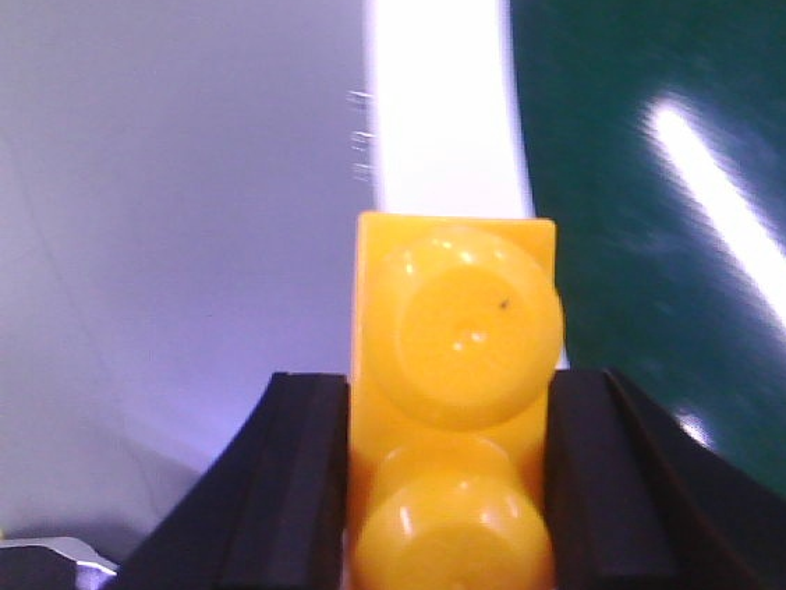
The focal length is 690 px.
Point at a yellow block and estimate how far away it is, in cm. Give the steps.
Location: (460, 320)
Edge pixels: (352, 403), (544, 411)
Span in pixels = √((544 − 352)² + (411 − 403)²) = 192 px
Actual span ≈ 2.9 cm
Distance = focal length × actual span / span in pixels = 690 × 2.9 / 192 = 10.4 cm
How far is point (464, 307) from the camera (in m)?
0.097
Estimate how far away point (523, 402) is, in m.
0.099
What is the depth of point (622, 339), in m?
0.316
